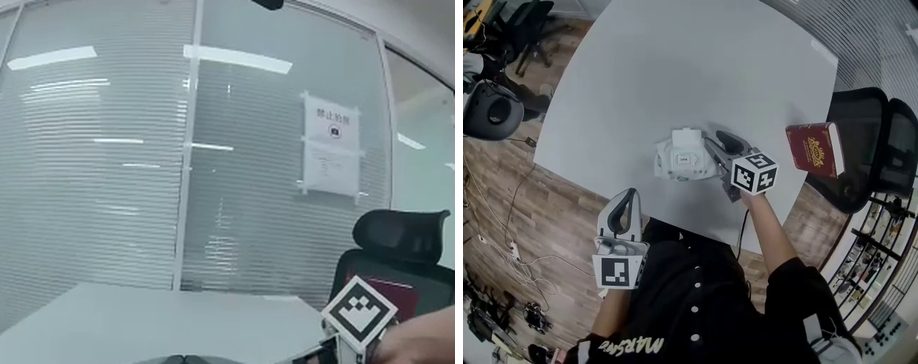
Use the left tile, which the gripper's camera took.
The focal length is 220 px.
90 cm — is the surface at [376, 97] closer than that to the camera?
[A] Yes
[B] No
B
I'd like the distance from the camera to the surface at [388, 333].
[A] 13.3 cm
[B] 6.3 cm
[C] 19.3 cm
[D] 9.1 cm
C
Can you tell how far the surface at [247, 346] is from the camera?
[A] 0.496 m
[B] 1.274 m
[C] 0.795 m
A
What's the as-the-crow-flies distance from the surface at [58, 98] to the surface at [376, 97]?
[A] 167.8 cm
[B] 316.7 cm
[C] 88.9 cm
A
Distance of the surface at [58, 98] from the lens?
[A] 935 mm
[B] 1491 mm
A
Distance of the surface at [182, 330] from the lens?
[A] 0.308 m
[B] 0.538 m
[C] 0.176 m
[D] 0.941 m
B
